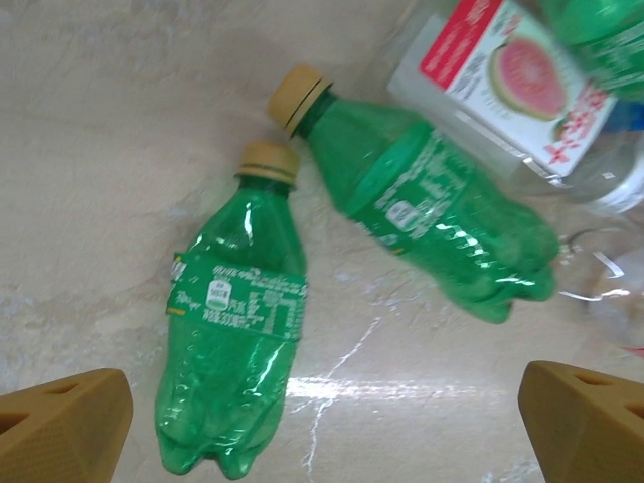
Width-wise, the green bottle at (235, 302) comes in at 7 cm.
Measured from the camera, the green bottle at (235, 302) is 18 cm away.
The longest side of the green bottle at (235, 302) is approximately 15 cm.
